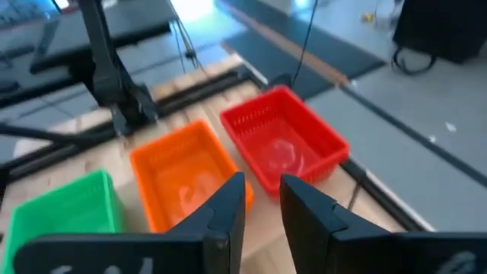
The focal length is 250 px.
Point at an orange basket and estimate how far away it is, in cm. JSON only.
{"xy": [183, 164], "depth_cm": 38.5}
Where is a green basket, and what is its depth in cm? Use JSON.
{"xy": [80, 208], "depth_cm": 33.7}
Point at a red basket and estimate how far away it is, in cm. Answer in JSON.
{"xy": [284, 139], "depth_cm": 40.0}
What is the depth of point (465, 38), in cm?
190.7
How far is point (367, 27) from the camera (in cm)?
265.9
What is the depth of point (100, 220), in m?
0.341
